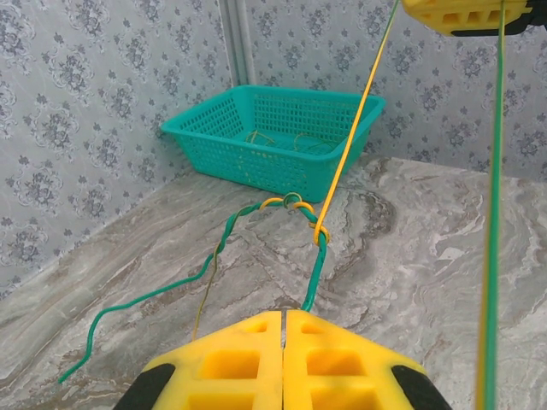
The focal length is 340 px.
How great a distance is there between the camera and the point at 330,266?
43.5 cm

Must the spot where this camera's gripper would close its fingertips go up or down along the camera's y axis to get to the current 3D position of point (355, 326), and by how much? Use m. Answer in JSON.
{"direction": "down", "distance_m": 0.096}

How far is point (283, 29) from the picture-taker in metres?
0.692

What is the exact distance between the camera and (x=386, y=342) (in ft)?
1.121

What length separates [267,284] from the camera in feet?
1.382

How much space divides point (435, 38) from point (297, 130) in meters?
0.306

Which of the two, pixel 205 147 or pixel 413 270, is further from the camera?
pixel 205 147

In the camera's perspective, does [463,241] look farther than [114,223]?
No

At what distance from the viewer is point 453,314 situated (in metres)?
0.360

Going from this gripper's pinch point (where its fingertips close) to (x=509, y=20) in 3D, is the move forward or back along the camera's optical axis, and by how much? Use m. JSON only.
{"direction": "forward", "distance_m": 0.095}

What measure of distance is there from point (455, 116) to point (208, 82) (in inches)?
19.66

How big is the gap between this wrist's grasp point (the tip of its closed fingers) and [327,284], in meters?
0.329

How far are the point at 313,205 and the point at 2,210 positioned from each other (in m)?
0.439

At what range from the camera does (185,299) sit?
1.361ft

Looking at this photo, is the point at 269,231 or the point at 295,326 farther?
the point at 269,231

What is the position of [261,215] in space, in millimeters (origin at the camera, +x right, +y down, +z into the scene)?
(-25, 16, 536)

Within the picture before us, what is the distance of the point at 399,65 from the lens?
61.7cm

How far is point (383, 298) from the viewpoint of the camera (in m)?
0.386

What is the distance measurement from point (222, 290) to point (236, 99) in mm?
484

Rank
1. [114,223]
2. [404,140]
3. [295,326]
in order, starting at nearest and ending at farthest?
[295,326]
[114,223]
[404,140]

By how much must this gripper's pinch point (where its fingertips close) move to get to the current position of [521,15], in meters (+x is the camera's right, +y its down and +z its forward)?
(0.134, -0.140, 0.091)

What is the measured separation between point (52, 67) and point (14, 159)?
0.448 feet

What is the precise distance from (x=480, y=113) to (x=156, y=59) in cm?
58.6

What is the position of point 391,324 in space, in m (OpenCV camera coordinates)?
(0.123, 0.128, 0.359)

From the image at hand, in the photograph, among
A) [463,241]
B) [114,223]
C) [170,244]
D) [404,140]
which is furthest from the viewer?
[404,140]

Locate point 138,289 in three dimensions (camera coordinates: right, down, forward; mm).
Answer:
(-183, 109, 436)

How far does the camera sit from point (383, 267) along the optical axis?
16.67 inches
